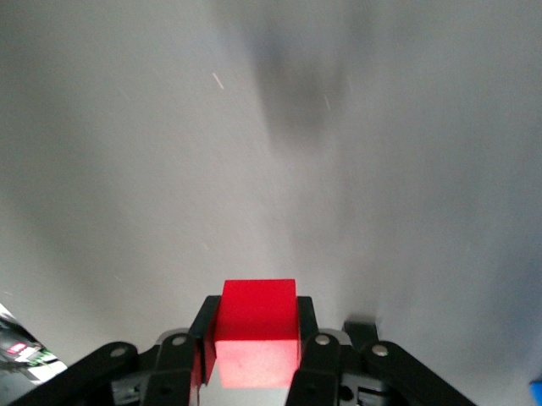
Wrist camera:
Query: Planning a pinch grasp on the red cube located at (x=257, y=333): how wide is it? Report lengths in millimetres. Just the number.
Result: 33
